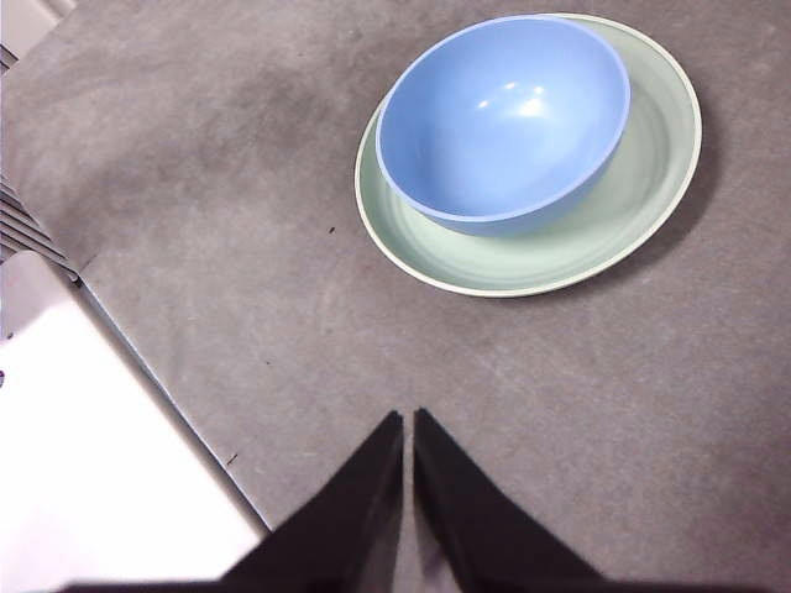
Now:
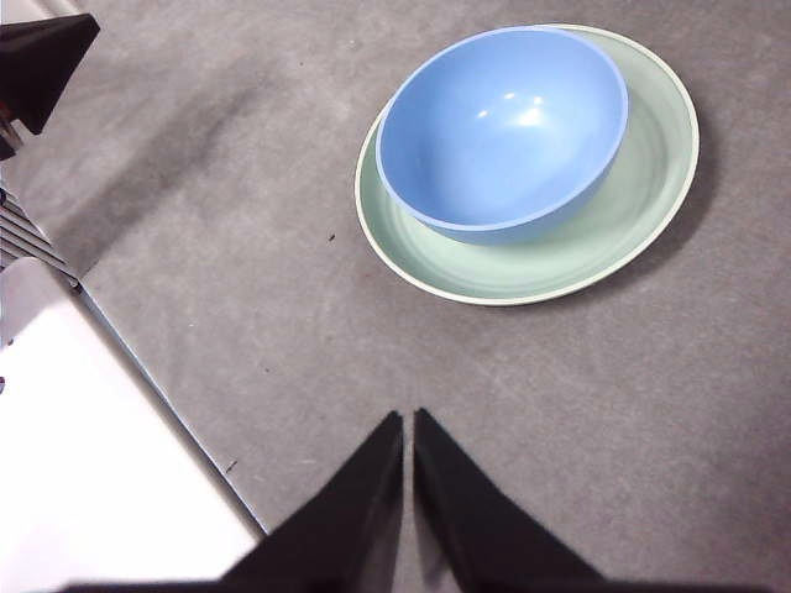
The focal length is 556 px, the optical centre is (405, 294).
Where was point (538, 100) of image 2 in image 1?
[539, 89]
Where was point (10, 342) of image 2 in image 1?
[9, 336]
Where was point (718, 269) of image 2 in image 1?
[720, 260]
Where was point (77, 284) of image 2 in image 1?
[76, 278]
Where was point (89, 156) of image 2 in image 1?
[87, 148]
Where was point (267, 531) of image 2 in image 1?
[268, 525]
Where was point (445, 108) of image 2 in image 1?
[445, 98]
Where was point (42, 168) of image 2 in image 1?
[41, 161]
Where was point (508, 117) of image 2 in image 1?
[509, 108]
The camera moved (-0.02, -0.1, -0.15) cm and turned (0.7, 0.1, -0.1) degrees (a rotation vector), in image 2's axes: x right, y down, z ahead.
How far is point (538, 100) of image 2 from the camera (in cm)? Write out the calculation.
In image 1: (539, 89)
Lens distortion: small
Without the rotation = (539, 89) rotated by (-0.7, -0.1, 0.1) degrees = (538, 97)
Parallax in y = 97 − 100 = -3 px, too small to triangulate
Depth by eye ≈ 34.2 cm
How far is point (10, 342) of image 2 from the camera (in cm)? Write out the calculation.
In image 1: (9, 336)
Lens distortion: small
Without the rotation = (9, 336) rotated by (-0.7, -0.1, 0.1) degrees = (7, 342)
Parallax in x = 7 − 10 = -3 px, too small to triangulate
Depth by eye ≈ 43.5 cm
